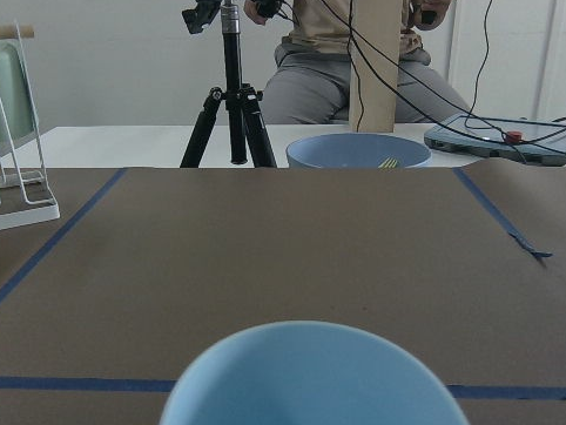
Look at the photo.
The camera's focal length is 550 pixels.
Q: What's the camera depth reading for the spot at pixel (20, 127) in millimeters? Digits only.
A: 531
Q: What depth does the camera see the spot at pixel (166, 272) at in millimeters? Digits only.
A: 419
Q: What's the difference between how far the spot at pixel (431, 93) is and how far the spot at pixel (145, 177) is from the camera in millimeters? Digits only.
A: 850
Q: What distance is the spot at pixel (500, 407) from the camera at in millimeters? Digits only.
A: 283
